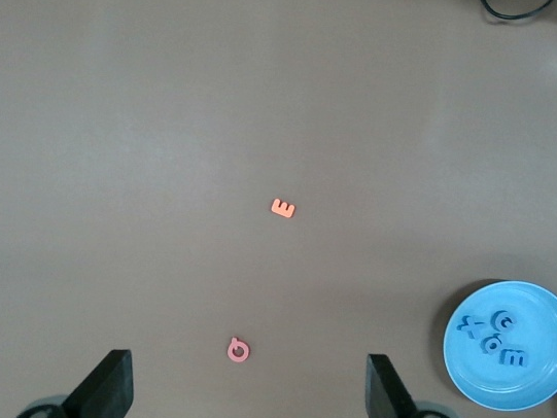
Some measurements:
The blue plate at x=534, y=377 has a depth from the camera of 60.2 cm.
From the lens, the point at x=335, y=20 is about 59.9 cm away.
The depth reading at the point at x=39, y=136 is 60.9 cm.
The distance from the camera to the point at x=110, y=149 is 60.8 cm.
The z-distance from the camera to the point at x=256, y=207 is 60.7 cm.
